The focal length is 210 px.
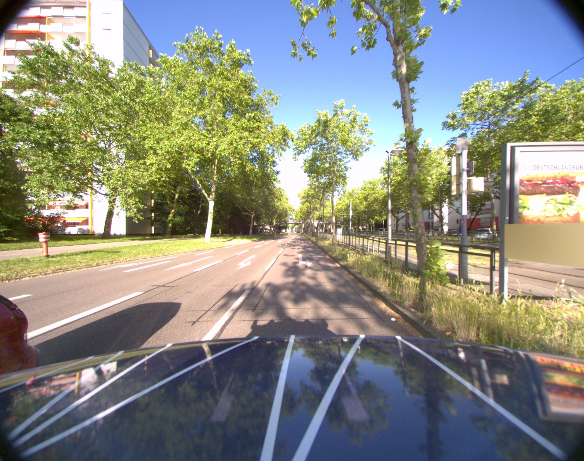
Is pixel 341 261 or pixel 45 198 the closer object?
pixel 341 261

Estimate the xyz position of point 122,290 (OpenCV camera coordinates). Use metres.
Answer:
(-5.32, 1.80, 6.40)

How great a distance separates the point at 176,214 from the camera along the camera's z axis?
37.2 meters

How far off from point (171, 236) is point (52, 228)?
535 inches

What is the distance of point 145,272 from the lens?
9016 millimetres

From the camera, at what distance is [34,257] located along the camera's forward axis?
10758mm

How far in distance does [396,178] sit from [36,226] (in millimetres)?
36430

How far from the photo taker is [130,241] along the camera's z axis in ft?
67.6

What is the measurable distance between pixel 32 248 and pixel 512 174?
22635mm

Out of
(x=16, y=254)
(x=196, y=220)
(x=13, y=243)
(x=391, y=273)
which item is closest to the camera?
(x=391, y=273)

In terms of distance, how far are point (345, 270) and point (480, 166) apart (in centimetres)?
2232

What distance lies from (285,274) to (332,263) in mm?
2987

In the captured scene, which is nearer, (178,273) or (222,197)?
(178,273)

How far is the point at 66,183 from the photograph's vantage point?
1418 cm

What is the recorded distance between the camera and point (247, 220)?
2669 inches

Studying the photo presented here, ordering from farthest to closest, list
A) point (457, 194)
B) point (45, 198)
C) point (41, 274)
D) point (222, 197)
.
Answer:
1. point (222, 197)
2. point (45, 198)
3. point (41, 274)
4. point (457, 194)

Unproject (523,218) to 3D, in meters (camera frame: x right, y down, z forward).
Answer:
(3.54, -0.22, 3.15)

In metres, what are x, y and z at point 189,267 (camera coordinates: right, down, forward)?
(-5.22, 1.74, 10.32)

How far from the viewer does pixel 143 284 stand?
7.10 m

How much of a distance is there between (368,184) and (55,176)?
139ft

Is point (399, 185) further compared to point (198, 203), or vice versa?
point (198, 203)

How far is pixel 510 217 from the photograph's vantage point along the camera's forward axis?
3.20 metres

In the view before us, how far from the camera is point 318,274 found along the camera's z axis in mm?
7724
